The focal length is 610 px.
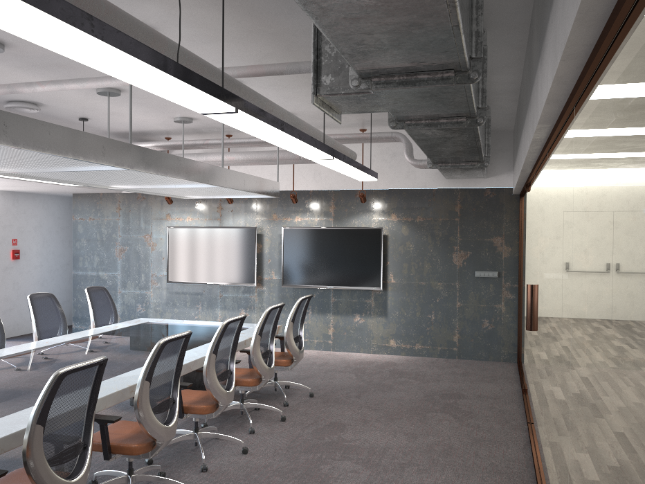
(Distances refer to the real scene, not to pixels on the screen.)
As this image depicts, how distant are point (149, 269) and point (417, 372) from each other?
4996mm

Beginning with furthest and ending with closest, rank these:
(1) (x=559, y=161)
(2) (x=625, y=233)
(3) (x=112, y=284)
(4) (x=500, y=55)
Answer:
1. (3) (x=112, y=284)
2. (4) (x=500, y=55)
3. (1) (x=559, y=161)
4. (2) (x=625, y=233)

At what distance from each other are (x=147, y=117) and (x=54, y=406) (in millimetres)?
5651

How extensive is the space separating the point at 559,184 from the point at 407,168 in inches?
232

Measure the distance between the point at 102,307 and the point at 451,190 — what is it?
5.14 m

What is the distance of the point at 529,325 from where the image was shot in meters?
5.85

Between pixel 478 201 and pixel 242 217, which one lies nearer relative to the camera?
pixel 478 201

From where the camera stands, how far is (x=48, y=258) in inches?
456

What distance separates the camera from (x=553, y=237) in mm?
3801

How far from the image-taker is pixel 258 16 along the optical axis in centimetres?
435

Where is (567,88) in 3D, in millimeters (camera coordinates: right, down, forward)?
(1051, -658, 2648)

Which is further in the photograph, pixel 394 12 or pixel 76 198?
pixel 76 198

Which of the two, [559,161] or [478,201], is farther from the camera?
[478,201]

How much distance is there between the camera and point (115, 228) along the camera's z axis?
1070 cm

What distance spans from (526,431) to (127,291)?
23.9 feet

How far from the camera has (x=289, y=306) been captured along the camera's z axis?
32.3 feet

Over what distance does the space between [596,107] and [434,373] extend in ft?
20.9

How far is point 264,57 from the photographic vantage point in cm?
536

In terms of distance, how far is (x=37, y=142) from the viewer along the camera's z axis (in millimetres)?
3687

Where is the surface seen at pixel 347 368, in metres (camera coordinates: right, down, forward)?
(0.35, 1.73, 8.43)

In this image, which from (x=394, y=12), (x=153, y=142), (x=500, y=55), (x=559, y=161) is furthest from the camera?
(x=153, y=142)

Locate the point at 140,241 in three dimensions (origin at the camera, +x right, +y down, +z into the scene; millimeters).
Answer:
(-3149, -11, 10572)

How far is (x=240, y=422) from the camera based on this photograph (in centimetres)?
589
